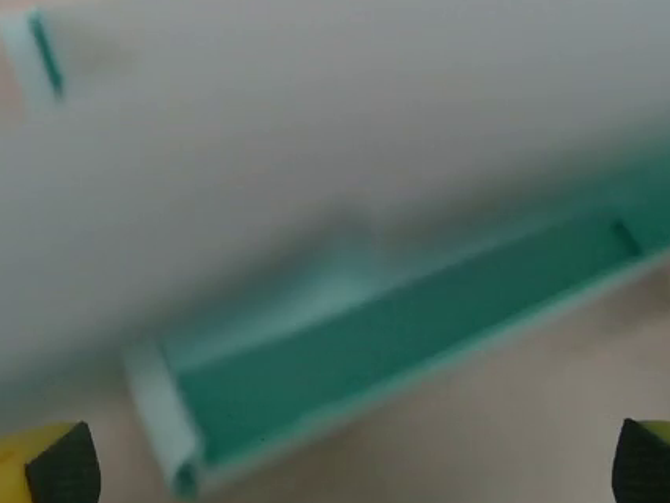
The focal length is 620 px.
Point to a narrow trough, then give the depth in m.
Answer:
(425, 327), 0.160 m

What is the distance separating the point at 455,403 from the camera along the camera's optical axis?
15.3 cm

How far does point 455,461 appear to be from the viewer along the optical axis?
14.6 cm

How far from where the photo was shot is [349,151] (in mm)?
180

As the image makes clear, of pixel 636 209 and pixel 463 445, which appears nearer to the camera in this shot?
pixel 463 445

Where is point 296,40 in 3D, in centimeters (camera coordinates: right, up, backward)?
(-1.2, 6.9, -19.8)

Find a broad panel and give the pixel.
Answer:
(441, 99)

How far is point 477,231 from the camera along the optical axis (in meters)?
0.18

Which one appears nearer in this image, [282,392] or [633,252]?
[282,392]

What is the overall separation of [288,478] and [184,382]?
0.102 ft

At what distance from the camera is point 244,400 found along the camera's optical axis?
0.467 ft

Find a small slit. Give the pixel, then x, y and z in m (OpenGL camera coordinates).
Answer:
(44, 55), at (-0.083, 0.056, -0.175)

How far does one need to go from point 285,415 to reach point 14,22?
0.451 ft

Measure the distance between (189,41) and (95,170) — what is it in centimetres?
5.6

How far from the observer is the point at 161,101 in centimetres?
17.5

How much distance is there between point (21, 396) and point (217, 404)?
40mm

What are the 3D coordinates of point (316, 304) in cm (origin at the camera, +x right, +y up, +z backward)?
(-0.4, -1.3, -15.4)

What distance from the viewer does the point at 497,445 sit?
15.0 cm

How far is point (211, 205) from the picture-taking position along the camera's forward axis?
0.522 ft

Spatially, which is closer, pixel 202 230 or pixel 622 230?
pixel 202 230
